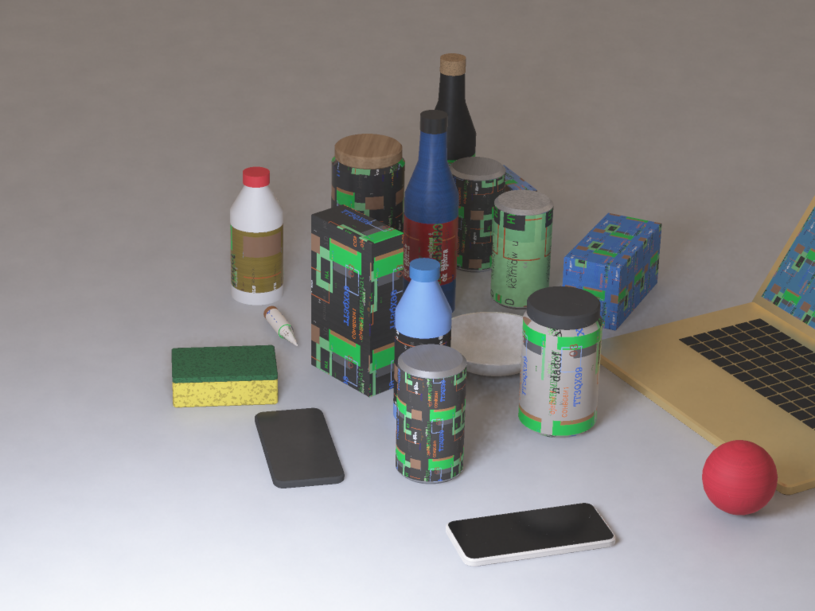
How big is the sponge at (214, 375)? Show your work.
Actual size ≈ 10.7 cm
Endpoints: (172, 377), (277, 374)
Apparent size = √((277 − 172)² + (377 − 374)²) = 105 px
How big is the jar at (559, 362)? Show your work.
Actual size ≈ 15.0 cm
Endpoints: (556, 437), (564, 286)
Apparent size = √((564 − 556)² + (437 − 286)²) = 151 px
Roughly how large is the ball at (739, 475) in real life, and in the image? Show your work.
Actual size ≈ 7.0 cm
Endpoints: (739, 440), (739, 515)
Apparent size = 515 − 440 = 75 px
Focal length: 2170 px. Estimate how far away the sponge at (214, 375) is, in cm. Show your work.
Depth = focal length × actual size ÷ apparent size = 2170 × 10.7 ÷ 105 = 221.1 cm
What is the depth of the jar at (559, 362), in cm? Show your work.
Depth = focal length × actual size ÷ apparent size = 2170 × 15.0 ÷ 151 = 215.6 cm
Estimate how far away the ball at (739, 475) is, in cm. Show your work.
Depth = focal length × actual size ÷ apparent size = 2170 × 7.0 ÷ 75 = 202.5 cm
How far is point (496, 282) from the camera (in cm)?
244.5
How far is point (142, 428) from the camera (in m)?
2.182
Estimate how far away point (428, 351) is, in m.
2.080
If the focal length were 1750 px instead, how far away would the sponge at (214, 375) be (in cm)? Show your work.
Depth = focal length × actual size ÷ apparent size = 1750 × 10.7 ÷ 105 = 178.3 cm
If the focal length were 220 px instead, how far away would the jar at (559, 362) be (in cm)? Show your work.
Depth = focal length × actual size ÷ apparent size = 220 × 15.0 ÷ 151 = 21.9 cm
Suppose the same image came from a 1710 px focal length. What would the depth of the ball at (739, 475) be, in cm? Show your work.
Depth = focal length × actual size ÷ apparent size = 1710 × 7.0 ÷ 75 = 159.6 cm
